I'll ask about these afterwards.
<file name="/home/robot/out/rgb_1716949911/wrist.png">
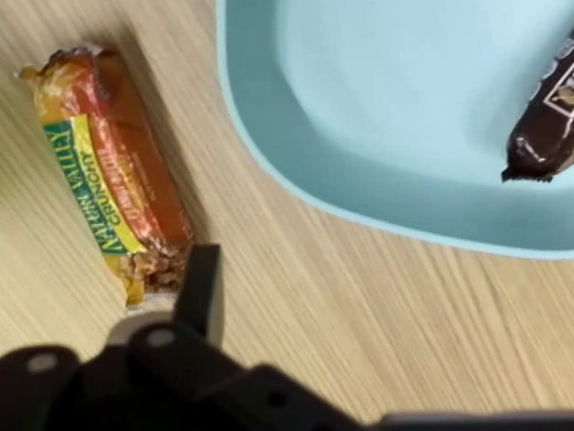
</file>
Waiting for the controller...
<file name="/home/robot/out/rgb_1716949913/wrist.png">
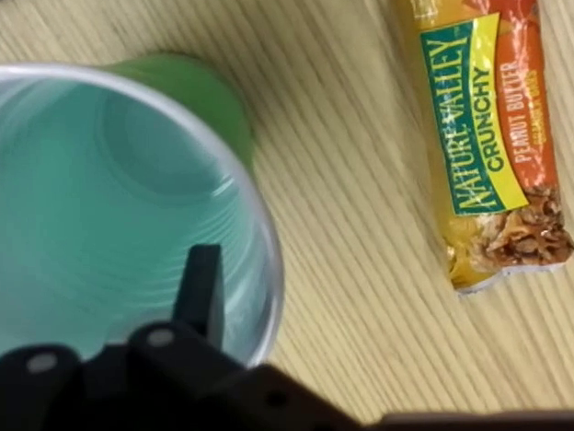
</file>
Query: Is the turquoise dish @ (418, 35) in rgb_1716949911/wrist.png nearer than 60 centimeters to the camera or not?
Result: Yes.
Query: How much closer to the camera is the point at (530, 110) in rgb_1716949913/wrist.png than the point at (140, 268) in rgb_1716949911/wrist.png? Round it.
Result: 9 centimeters.
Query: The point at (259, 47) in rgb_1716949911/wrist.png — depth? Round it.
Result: 26 centimeters.
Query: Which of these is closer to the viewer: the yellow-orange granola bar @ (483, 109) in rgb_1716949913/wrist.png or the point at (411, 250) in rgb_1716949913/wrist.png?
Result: The yellow-orange granola bar @ (483, 109) in rgb_1716949913/wrist.png.
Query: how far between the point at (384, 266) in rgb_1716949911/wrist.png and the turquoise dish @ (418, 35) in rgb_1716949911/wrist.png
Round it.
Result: 11 centimeters.
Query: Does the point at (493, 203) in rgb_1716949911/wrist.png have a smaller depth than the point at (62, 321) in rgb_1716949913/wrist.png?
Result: No.
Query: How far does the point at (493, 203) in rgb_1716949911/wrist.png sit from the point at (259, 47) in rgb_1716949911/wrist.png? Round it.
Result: 11 centimeters.
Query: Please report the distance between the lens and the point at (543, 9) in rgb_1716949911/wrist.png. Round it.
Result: 24 centimeters.
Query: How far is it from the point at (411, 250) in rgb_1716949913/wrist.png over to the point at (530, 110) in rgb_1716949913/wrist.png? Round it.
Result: 8 centimeters.
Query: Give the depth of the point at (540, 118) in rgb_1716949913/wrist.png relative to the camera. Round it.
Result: 22 centimeters.
